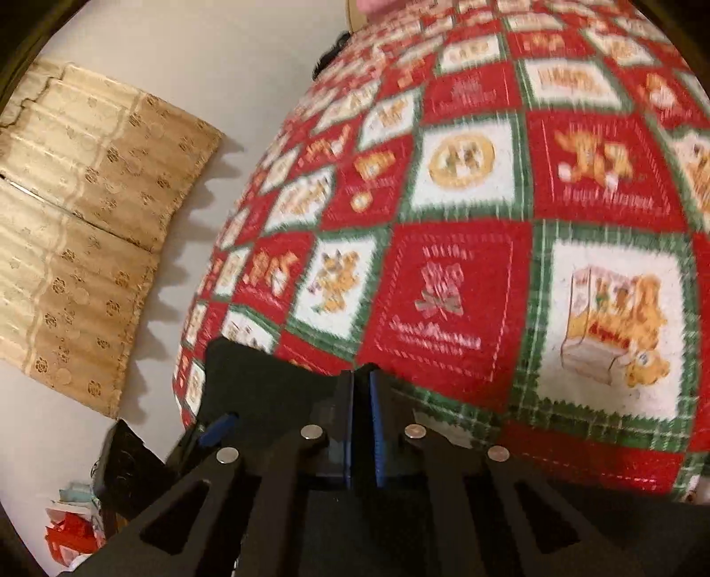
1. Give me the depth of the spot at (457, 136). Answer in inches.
Roughly 6.5 inches from the viewpoint.
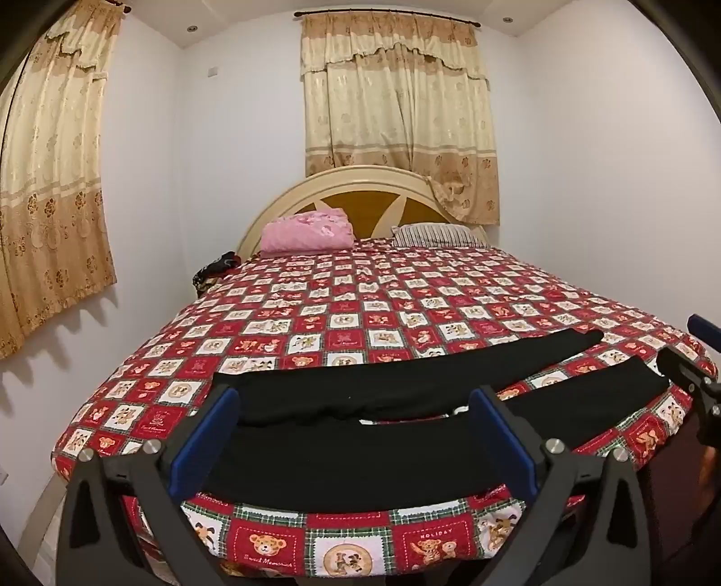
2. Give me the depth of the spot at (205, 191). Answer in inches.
Roughly 72.5 inches from the viewpoint.
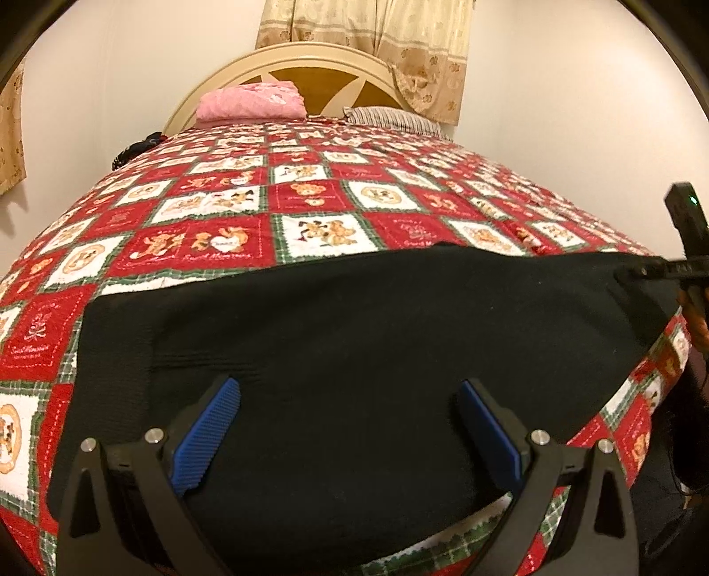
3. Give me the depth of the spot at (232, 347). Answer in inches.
Roughly 4.7 inches from the viewpoint.
